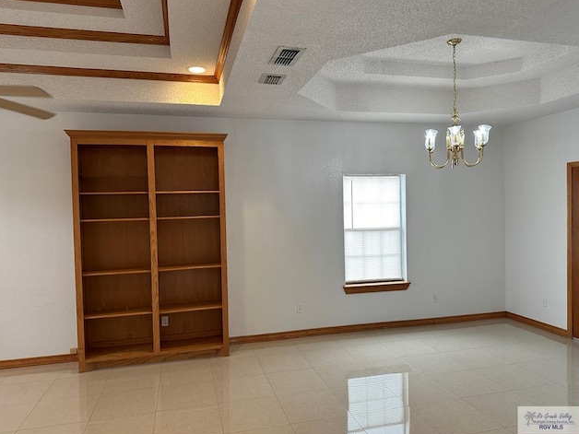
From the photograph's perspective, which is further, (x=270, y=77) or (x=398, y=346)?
(x=398, y=346)

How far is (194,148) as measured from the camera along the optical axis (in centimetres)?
460

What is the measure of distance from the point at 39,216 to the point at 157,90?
1.81 m

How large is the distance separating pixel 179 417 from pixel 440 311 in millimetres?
3704

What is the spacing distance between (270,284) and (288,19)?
3.23 metres

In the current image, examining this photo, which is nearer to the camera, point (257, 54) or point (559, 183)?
point (257, 54)

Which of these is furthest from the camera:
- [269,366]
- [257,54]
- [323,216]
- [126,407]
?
[323,216]

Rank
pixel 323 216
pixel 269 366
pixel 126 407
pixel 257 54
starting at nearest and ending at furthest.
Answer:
pixel 257 54, pixel 126 407, pixel 269 366, pixel 323 216

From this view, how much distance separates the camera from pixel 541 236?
5106mm

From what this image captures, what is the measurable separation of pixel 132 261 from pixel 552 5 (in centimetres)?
418

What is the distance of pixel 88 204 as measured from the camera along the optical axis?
4342mm

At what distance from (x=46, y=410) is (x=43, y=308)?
4.28 ft

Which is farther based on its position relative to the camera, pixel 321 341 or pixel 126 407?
pixel 321 341

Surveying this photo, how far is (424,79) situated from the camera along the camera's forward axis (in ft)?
14.5

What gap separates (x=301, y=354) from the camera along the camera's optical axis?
444cm

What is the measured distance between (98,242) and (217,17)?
2765 mm

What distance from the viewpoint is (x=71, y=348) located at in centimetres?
436

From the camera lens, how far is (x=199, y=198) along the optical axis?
15.2ft

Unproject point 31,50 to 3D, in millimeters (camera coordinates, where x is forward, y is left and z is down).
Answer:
(3212, 2013, -1304)

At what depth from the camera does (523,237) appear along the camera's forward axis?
540 centimetres

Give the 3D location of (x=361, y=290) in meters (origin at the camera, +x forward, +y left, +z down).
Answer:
(5.15, -0.91, 0.93)

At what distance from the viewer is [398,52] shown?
12.7ft

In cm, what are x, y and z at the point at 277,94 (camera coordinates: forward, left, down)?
(378, 11, -113)
